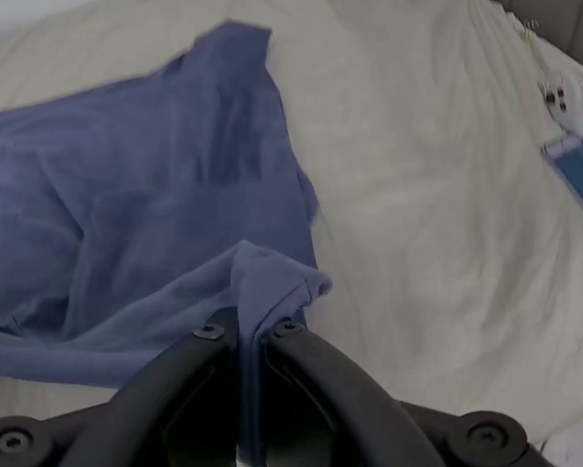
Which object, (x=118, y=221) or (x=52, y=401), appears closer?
(x=52, y=401)

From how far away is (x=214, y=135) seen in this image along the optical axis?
289 millimetres

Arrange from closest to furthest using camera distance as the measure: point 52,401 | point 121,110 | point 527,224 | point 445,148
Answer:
point 52,401 → point 527,224 → point 445,148 → point 121,110

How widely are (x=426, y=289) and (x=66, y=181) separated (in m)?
0.339

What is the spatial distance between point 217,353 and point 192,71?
0.342 metres

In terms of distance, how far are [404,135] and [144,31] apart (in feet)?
1.629

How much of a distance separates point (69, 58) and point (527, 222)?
2.406 feet

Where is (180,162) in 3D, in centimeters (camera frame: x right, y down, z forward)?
(-10.1, -6.3, 27.9)

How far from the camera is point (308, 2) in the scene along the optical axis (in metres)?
0.467

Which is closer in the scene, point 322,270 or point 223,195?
point 322,270

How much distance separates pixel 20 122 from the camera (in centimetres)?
33.4

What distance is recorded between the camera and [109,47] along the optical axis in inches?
17.87

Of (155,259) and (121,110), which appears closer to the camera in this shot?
(155,259)

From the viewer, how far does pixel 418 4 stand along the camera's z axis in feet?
1.427

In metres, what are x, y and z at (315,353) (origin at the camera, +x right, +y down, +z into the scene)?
(0.007, 0.031, 0.082)

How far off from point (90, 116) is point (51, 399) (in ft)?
1.049

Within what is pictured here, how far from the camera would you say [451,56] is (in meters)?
0.350

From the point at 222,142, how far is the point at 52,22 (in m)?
0.897

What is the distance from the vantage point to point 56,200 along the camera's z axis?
26.3 cm

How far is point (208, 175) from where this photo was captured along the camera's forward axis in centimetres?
27.2

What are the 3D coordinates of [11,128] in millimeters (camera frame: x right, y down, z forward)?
(-398, -131, 329)

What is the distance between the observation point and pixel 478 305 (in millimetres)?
214

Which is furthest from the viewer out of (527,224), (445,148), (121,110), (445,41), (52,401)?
(445,41)
